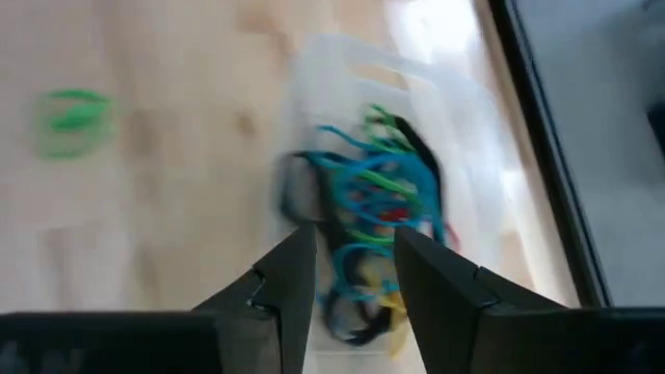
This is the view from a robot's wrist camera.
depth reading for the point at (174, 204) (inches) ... 8.5
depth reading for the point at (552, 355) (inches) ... 1.8
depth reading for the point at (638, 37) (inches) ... 81.4
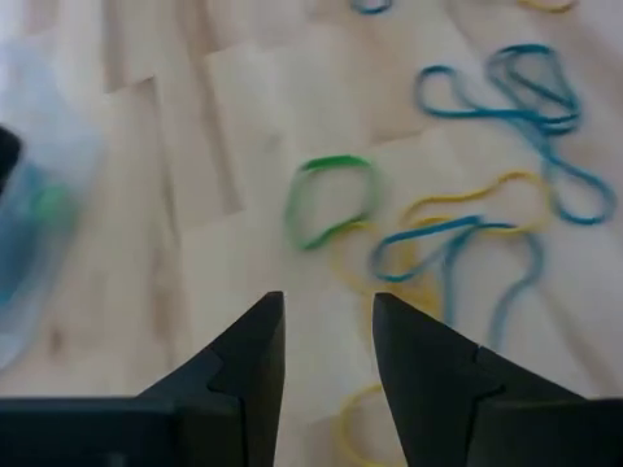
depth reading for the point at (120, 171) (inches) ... 11.5
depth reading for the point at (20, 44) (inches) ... 15.5
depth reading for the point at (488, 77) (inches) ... 10.8
